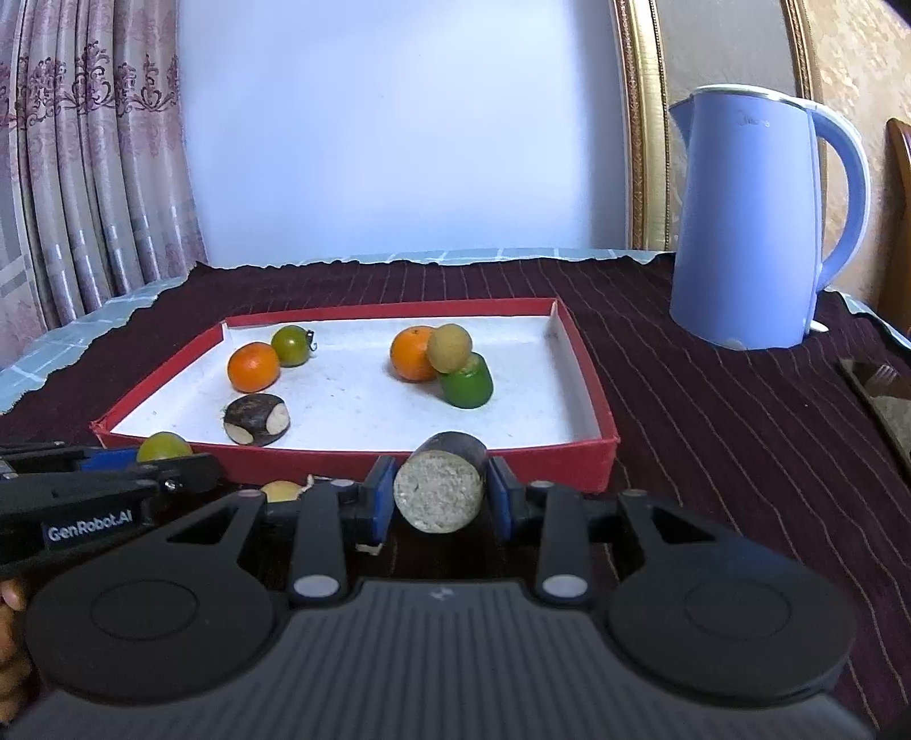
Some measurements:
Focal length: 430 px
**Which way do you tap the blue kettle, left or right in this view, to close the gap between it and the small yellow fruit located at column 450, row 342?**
left

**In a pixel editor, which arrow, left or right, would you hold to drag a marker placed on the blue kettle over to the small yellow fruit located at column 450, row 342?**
left

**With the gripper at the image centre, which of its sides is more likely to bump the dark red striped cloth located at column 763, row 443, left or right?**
right

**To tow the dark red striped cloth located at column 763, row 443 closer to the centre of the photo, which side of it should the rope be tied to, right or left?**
left

